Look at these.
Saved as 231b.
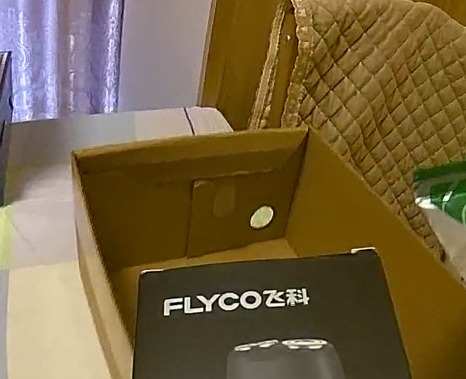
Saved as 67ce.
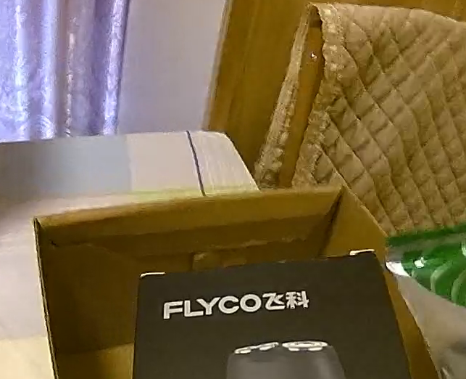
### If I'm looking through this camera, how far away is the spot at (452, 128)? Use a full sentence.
Along the camera's viewing axis, the spot at (452, 128) is 69.1 cm out.

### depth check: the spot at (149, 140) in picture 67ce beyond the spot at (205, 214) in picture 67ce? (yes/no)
Yes.

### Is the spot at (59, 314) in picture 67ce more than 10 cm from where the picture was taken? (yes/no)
Yes.

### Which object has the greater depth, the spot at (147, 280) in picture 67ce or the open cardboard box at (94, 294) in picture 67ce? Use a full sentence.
Of the pair the spot at (147, 280) in picture 67ce and the open cardboard box at (94, 294) in picture 67ce, the one farther out is the open cardboard box at (94, 294) in picture 67ce.

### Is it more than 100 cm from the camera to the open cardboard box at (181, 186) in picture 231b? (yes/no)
No.

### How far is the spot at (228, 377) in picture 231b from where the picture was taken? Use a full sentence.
The spot at (228, 377) in picture 231b has a depth from the camera of 13.4 cm.

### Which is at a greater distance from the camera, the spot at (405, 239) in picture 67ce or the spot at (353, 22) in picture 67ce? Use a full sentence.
Between the spot at (405, 239) in picture 67ce and the spot at (353, 22) in picture 67ce, the one lying at greater depth is the spot at (353, 22) in picture 67ce.

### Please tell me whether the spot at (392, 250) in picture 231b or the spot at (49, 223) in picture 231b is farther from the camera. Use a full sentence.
Checking the spot at (392, 250) in picture 231b against the spot at (49, 223) in picture 231b, the farther from the camera turns out to be the spot at (49, 223) in picture 231b.

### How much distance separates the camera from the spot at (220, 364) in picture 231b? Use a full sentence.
The camera's distance to the spot at (220, 364) in picture 231b comes out to 13.7 cm.

